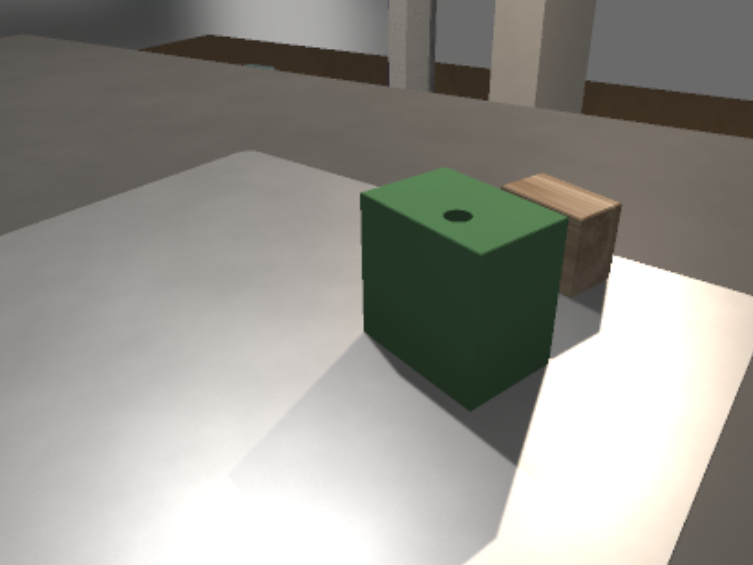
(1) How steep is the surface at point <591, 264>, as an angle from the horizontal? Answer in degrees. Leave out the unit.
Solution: 90
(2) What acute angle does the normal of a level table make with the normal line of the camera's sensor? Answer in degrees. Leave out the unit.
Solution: 59
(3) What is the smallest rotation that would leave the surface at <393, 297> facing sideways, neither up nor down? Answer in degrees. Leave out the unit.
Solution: 0
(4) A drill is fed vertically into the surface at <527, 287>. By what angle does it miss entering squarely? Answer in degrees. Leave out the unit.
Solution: 90
